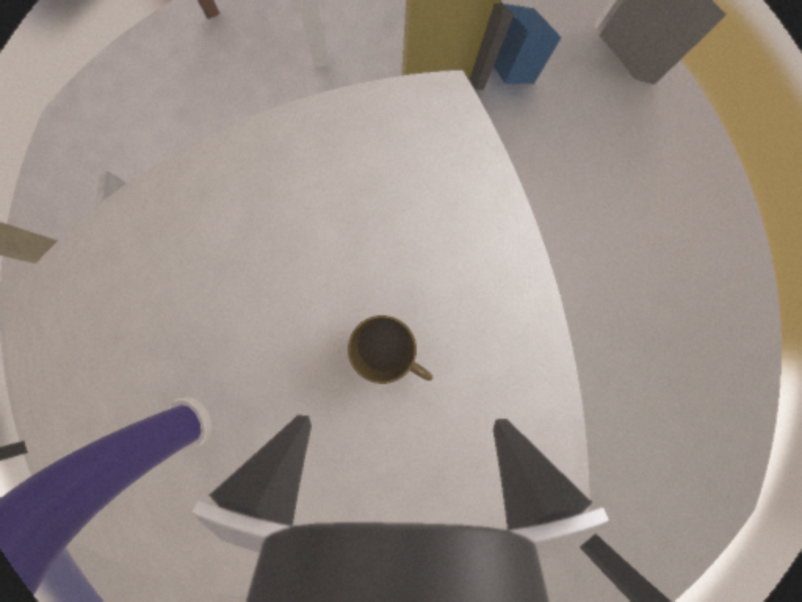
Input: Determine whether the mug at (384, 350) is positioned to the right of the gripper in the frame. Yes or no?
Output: No
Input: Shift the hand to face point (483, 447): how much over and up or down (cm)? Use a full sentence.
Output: The planar move that aligns the end effector with point (483, 447) is 12.7cm right and 28.7cm down.
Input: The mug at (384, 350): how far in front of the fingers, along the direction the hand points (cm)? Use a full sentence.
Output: Depth-wise, along the approach, the mug at (384, 350) lies in front of the fingers by 27.1cm.
